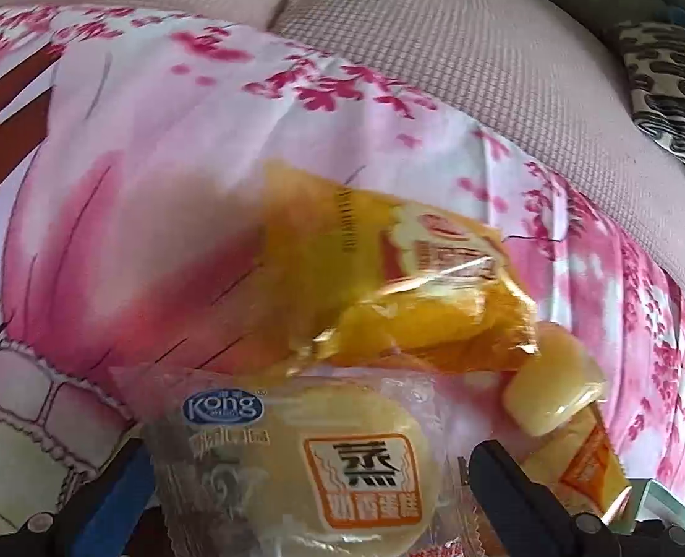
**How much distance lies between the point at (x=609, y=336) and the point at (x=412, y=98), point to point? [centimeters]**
about 17.9 centimeters

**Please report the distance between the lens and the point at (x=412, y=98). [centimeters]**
about 20.3 centimeters

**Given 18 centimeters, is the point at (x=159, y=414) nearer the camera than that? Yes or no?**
yes

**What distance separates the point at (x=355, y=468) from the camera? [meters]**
about 0.088 meters

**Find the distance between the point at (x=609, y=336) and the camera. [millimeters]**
about 183 millimeters

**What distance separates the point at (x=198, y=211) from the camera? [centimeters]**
about 13.3 centimeters

